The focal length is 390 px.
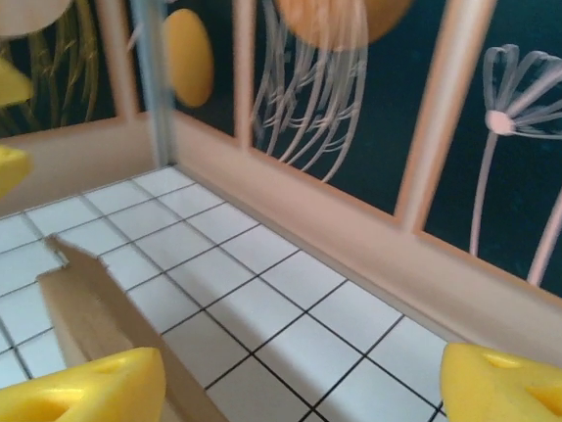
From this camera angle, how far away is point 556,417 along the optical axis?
5.7 cm

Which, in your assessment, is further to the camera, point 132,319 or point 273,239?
point 273,239

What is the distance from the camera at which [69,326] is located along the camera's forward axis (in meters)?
0.30

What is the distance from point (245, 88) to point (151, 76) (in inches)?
10.29

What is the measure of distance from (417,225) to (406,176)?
0.07 m

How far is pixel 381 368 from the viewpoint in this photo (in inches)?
18.09

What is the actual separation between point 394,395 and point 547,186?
282 millimetres

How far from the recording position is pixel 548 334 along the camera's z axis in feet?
1.43

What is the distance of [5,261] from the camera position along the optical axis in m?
0.59

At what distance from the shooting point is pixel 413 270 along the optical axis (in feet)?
1.79

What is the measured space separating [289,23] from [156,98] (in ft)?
1.30

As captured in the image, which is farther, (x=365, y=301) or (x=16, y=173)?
(x=365, y=301)

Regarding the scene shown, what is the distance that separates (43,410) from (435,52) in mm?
470

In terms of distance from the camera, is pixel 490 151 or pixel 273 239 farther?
pixel 273 239

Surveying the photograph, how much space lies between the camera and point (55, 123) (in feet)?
2.43

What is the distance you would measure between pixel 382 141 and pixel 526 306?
0.27m

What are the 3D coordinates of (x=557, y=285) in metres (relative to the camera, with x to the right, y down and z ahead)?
(0.308, 0.083, 0.415)

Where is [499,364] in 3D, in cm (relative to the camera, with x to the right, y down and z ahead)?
(4.4, 3.1, 7.4)

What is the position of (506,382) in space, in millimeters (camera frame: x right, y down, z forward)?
(41, 31, 67)

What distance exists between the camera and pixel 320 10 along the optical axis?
1.697 feet

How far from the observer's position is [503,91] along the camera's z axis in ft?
1.29

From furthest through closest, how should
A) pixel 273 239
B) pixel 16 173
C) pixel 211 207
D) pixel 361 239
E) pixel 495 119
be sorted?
1. pixel 211 207
2. pixel 273 239
3. pixel 361 239
4. pixel 495 119
5. pixel 16 173

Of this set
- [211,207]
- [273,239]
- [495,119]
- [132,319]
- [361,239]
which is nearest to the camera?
[132,319]
